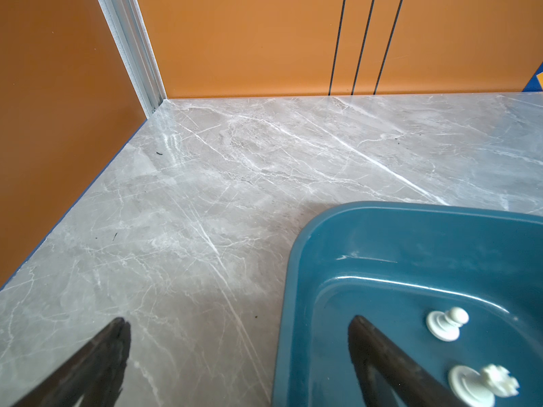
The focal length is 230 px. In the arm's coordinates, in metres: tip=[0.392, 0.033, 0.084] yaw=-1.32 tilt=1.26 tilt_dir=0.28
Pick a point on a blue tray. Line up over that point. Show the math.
Blue tray: pixel (388, 262)
Going straight down, the gripper lands at: (248, 370)
Error right in the image ≈ 0.100 m
Error up in the image ≈ 0.052 m
Image right, in the arm's axes = (cos(yaw), sin(yaw)) = (cos(-1.32), sin(-1.32)) = (0.248, -0.969)
Image up, in the arm's axes = (-sin(yaw), cos(yaw)) = (0.969, 0.248)
Move = error right × image right + error up × image up = 0.100 × (0.248, -0.969) + 0.052 × (0.969, 0.248) = (0.075, -0.084) m
New position = tip + move = (0.392, 0.033) + (0.075, -0.084) = (0.467, -0.051) m
Distance to move = √(0.075² + (-0.084)²) = 0.113 m
Already lined up (within 0.02 m)? 0.113 ≥ 0.02, so no
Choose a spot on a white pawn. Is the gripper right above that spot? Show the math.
White pawn: pixel (445, 323)
Going straight down, the gripper lands at: (248, 370)
Error right in the image ≈ 0.122 m
Error up in the image ≈ 0.017 m
Image right, in the arm's axes = (cos(yaw), sin(yaw)) = (cos(-1.32), sin(-1.32)) = (0.248, -0.969)
Image up, in the arm's axes = (-sin(yaw), cos(yaw)) = (0.969, 0.248)
Move = error right × image right + error up × image up = 0.122 × (0.248, -0.969) + 0.017 × (0.969, 0.248) = (0.047, -0.114) m
New position = tip + move = (0.392, 0.033) + (0.047, -0.114) = (0.439, -0.081) m
Distance to move = √(0.047² + (-0.114)²) = 0.123 m
Lined up (within 0.02 m)? 0.123 ≥ 0.02, so no
